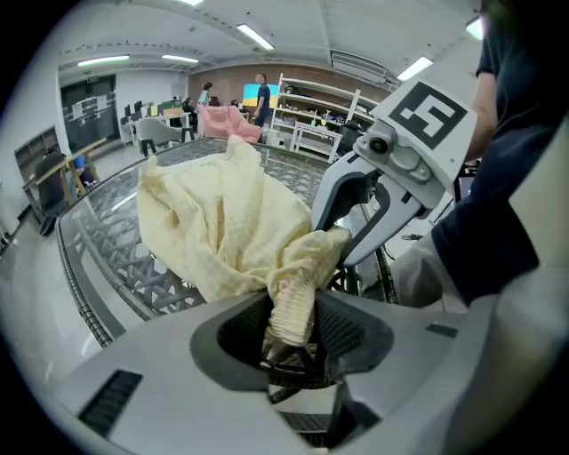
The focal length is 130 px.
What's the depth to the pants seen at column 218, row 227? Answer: 13 cm
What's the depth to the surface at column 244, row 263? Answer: 11 cm
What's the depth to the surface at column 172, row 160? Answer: 30 cm
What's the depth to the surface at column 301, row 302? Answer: 9 cm
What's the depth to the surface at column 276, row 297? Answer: 9 cm
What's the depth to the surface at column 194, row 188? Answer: 16 cm
